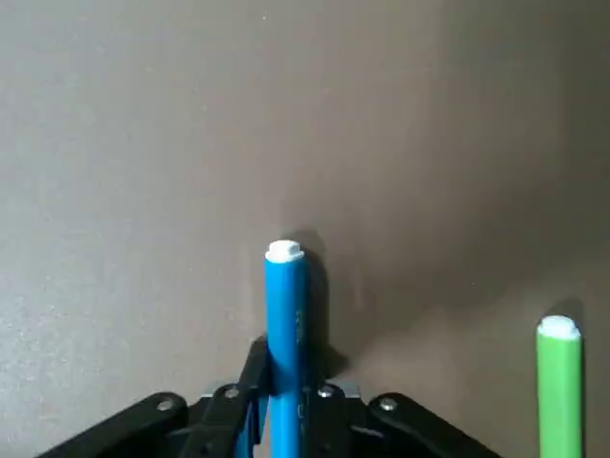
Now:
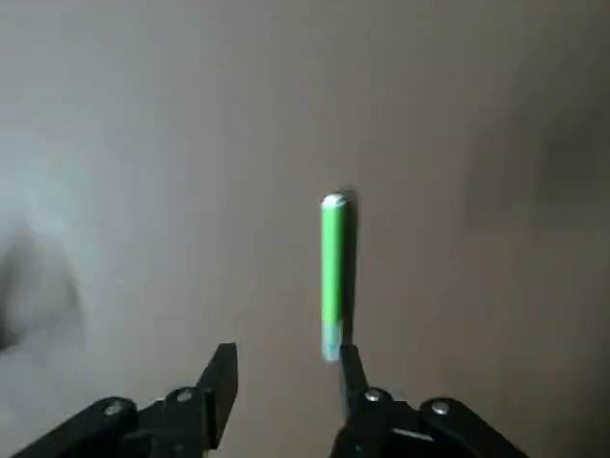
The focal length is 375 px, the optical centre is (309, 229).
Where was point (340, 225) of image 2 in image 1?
[581, 362]
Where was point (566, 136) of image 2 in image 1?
out of view
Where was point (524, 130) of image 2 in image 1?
out of view
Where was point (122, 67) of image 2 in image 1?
[206, 144]
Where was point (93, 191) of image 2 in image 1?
[143, 358]
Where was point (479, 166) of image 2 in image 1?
out of view
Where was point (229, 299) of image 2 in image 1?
out of view
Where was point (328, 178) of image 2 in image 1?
[546, 288]
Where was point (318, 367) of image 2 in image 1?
out of view
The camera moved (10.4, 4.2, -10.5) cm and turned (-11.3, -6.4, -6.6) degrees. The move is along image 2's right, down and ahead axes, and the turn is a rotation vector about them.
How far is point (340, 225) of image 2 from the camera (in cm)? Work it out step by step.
Match in image 1: (581, 362)
Lens distortion: small
With the camera's turn undone = (581, 362) rotated by (11.3, 6.4, 6.6) degrees = (618, 324)
Shift in x = 618 - 340 = 278 px
Pixels from centre = 618 - 309 = 309 px
Depth = (focal length * move right - pixels from centre * move ahead) / shift = (375 * 10.4 - 309 * (-10.5)) / 278 = (3900 - (-3244.5)) / 278 = 7144.5 / 278 = 25.7 cm
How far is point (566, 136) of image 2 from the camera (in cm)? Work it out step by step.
Match in image 1: out of view, so can't triangulate
Depth ≈ 23.2 cm
